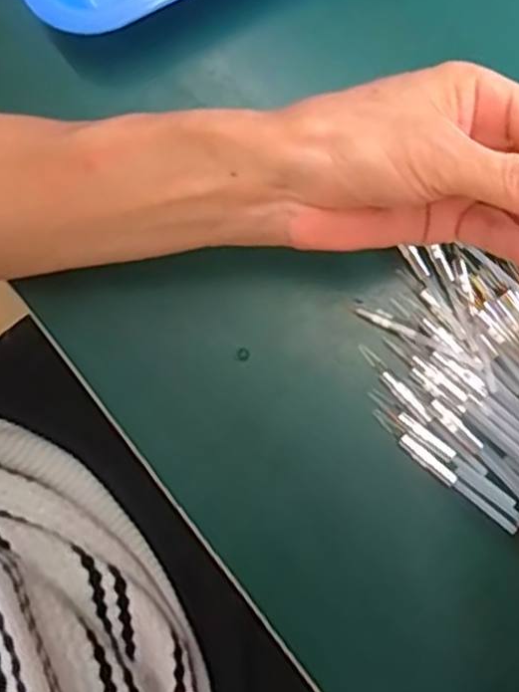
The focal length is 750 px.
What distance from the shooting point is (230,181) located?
26.2 cm

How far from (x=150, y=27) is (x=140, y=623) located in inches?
11.90

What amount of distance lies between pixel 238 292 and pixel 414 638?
0.532ft

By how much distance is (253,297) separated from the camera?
343 millimetres

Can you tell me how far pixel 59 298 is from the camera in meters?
0.346

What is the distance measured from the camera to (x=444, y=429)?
1.053 ft

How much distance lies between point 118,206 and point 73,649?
210mm

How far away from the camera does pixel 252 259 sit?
343 millimetres

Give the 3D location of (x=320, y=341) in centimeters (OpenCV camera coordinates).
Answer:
(2.8, -0.4, 33.7)

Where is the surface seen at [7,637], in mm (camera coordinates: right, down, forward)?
(-93, 108, 332)

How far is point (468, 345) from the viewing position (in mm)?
317

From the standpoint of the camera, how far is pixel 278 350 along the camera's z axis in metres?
0.341

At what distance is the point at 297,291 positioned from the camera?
13.39 inches

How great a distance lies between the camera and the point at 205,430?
13.51 inches

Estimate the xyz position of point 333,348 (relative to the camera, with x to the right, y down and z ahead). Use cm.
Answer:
(3.4, 0.0, 33.5)

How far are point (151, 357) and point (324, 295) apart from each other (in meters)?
0.080

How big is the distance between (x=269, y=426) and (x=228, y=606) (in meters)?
0.186

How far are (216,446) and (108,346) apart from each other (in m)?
0.064
